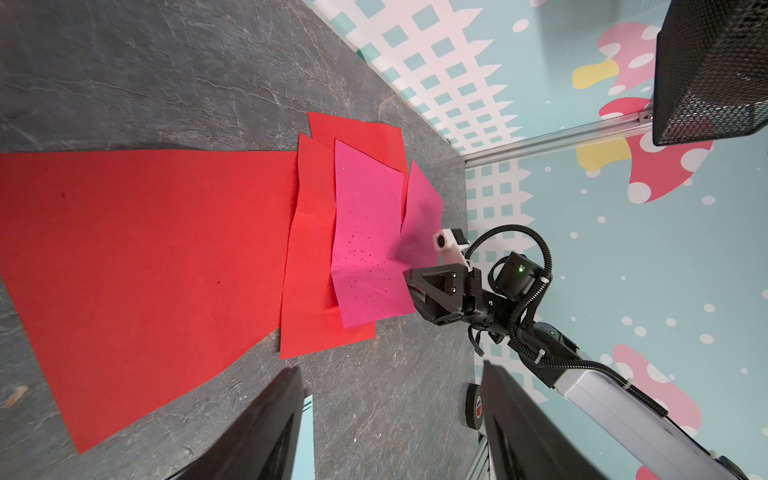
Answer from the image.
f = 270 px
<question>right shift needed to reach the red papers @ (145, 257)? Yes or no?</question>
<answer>no</answer>
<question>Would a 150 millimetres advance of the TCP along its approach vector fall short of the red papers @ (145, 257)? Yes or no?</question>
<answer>no</answer>
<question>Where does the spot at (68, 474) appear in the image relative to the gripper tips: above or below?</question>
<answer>below</answer>
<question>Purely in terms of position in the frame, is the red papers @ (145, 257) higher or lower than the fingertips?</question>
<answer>higher</answer>
